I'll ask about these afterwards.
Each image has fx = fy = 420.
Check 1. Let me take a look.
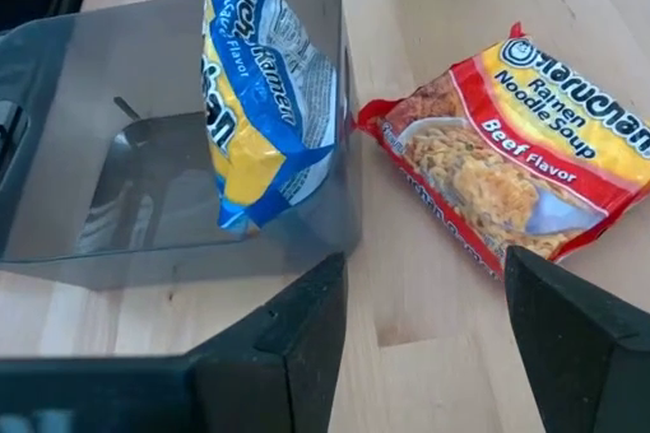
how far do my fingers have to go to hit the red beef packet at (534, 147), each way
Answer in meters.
0.064 m right, 0.010 m up and 0.103 m forward
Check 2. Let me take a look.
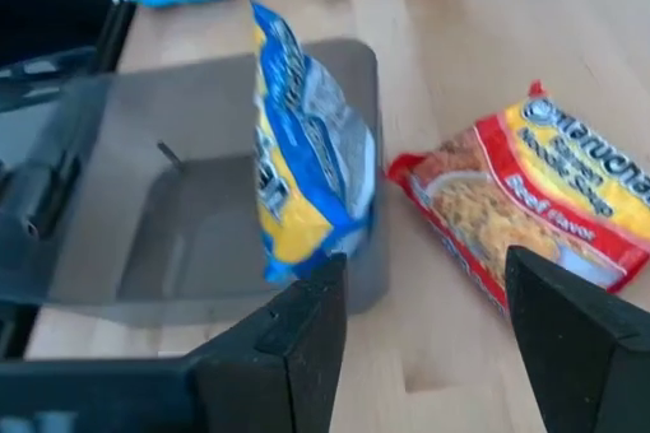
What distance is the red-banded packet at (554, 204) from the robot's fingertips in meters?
Around 0.133 m
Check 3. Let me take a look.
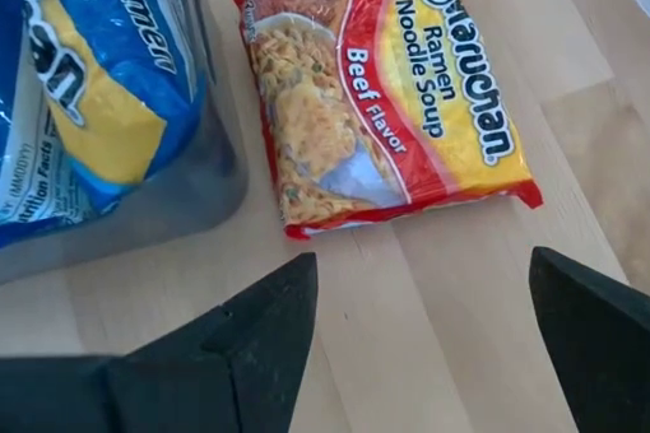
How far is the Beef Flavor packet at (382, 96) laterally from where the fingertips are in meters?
0.010 m left
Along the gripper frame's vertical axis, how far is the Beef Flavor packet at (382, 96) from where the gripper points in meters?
0.036 m up
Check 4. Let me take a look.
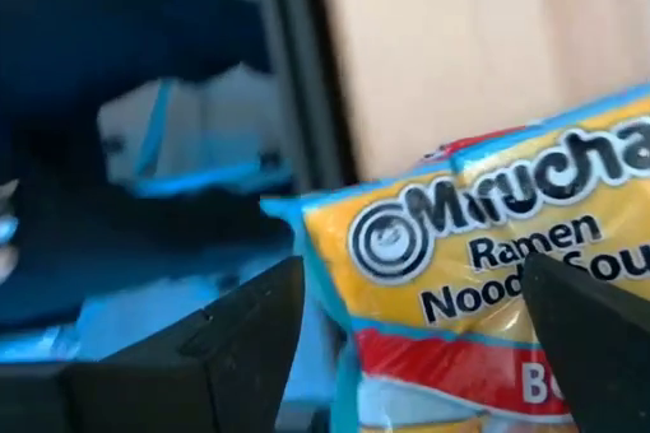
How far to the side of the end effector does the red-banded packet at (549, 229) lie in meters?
0.029 m right
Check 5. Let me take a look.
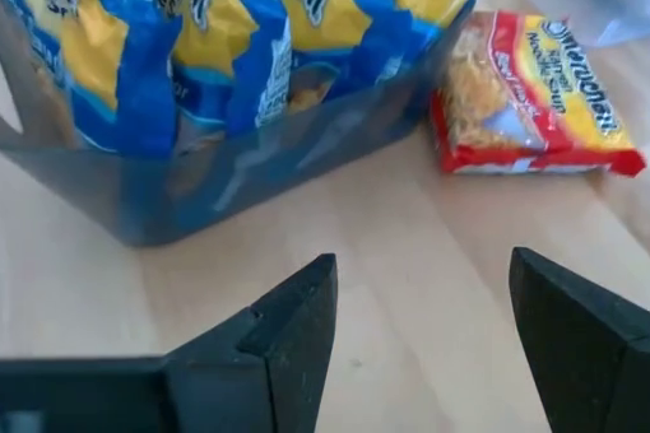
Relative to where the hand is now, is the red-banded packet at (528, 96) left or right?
Right
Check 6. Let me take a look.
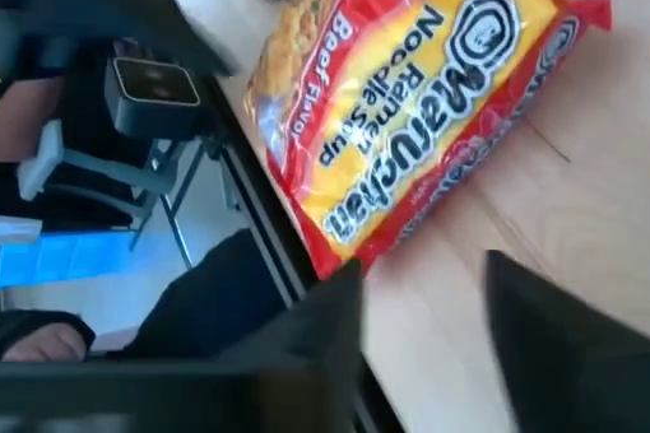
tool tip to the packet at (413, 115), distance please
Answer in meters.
Around 0.048 m
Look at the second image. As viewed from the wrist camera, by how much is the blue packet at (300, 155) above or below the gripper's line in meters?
0.018 m up
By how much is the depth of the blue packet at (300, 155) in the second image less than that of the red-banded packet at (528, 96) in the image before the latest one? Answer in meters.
0.076 m
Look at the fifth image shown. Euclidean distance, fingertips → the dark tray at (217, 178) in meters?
Around 0.104 m
